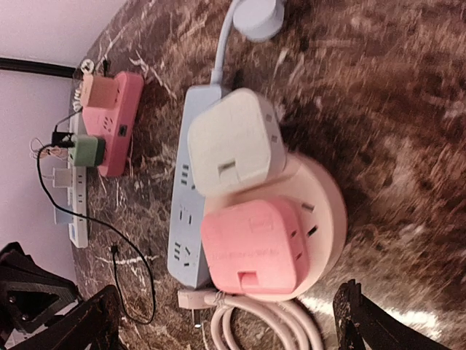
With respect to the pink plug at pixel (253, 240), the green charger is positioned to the left in the frame.
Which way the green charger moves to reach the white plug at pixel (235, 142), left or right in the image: right.
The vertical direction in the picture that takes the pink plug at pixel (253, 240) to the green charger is up.
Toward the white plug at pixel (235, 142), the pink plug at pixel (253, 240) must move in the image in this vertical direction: up.
